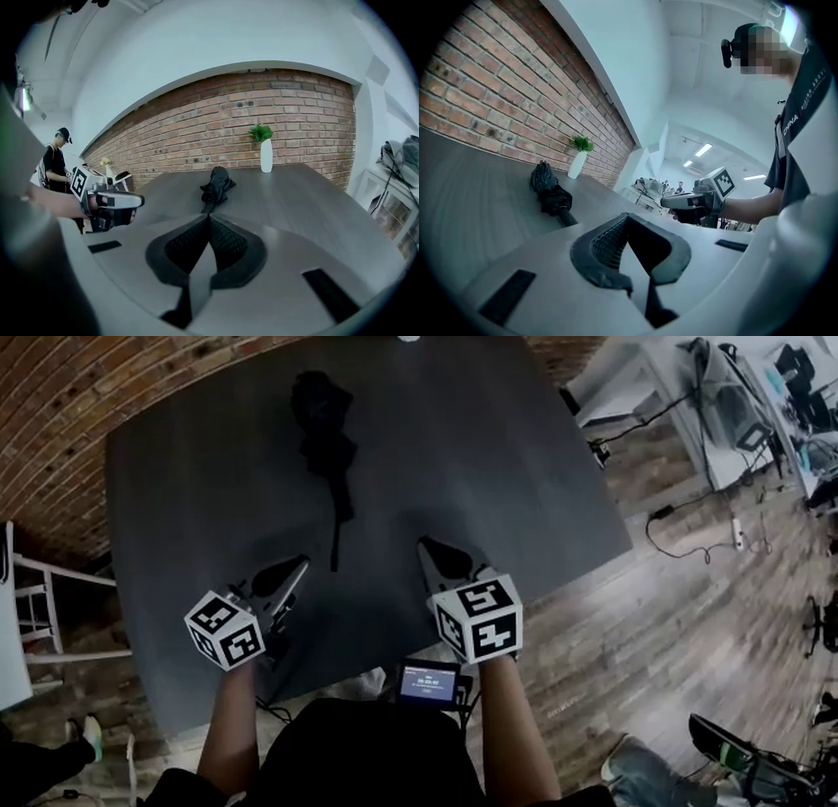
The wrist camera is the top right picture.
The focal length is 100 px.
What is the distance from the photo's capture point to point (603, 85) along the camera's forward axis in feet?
1.902

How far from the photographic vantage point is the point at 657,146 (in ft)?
5.586

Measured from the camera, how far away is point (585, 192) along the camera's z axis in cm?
52.9

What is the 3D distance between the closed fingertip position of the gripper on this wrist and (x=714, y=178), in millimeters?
213

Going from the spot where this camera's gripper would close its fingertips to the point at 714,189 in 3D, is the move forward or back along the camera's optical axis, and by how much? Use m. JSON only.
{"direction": "forward", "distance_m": 0.074}

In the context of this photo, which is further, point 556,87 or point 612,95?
point 612,95

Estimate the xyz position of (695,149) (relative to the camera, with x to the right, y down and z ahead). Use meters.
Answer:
(2.820, -0.640, 3.562)

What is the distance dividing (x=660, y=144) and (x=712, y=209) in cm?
165.5

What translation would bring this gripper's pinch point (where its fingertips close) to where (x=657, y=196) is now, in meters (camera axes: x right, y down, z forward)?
(0.399, 0.378, 1.197)

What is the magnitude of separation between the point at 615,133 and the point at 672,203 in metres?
0.989

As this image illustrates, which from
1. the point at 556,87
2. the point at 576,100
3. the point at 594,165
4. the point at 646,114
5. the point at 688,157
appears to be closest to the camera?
the point at 556,87

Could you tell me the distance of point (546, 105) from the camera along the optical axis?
0.389m

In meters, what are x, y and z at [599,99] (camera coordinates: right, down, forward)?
(-0.218, -0.522, 0.680)

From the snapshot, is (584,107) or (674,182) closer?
(584,107)

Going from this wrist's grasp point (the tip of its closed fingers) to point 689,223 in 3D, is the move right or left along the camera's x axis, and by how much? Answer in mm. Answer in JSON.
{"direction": "right", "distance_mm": 162}

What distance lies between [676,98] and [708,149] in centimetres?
262.0

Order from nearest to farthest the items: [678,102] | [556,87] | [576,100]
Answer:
[556,87] → [576,100] → [678,102]

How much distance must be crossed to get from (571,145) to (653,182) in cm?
109.5

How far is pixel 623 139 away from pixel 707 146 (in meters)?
3.296

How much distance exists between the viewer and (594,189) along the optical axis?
64.0 centimetres

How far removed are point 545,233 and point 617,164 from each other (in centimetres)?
125.1

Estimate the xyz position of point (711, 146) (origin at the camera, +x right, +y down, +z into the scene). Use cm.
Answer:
(288.7, -67.3, 277.9)

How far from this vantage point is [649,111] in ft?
4.242

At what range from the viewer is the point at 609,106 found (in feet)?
2.646

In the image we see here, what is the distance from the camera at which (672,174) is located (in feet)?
15.746

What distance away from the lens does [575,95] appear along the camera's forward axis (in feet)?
1.645
